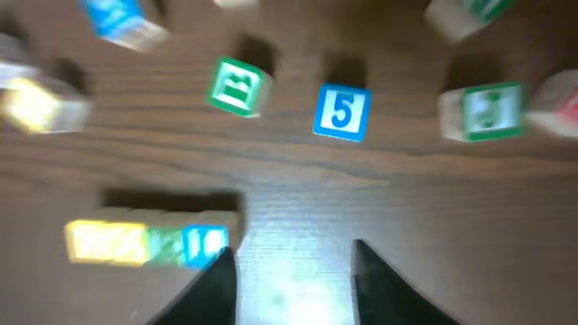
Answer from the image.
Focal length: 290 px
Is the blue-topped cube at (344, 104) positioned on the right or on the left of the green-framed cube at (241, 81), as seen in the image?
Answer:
Right
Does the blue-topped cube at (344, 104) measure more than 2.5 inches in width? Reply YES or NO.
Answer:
NO
